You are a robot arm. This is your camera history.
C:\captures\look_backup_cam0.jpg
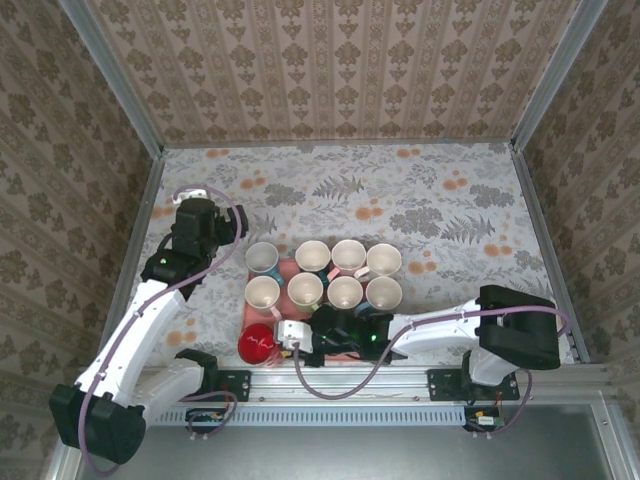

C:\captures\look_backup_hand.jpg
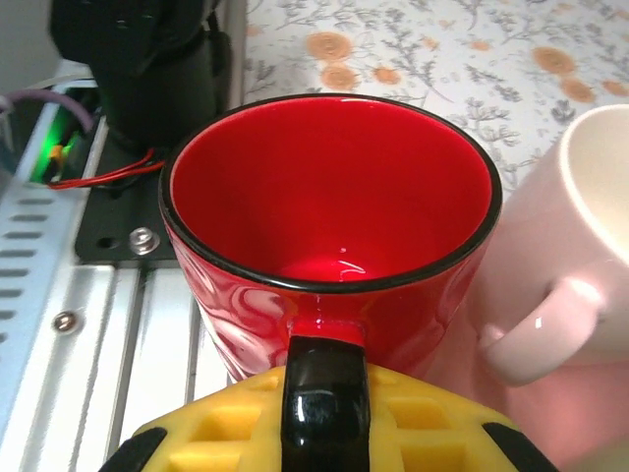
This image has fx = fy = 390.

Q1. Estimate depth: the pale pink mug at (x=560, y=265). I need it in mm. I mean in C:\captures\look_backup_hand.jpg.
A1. About 120 millimetres from the camera.

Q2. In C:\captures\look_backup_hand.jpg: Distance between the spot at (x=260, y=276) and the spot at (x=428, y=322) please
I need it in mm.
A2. Close to 42 millimetres.

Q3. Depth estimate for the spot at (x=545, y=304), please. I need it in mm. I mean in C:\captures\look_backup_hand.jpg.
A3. Around 113 millimetres.

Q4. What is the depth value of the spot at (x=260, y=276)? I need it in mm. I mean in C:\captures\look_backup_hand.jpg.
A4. I'd estimate 77 millimetres.

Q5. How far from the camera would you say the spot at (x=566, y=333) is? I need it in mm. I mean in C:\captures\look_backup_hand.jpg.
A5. The camera is 106 millimetres from the spot at (x=566, y=333).

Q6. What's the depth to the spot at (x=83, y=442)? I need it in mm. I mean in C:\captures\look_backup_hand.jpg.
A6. 154 millimetres.

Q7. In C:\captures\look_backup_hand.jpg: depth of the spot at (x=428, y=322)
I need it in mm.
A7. Looks like 91 millimetres.

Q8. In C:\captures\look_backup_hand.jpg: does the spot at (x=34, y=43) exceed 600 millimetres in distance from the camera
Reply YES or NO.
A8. NO

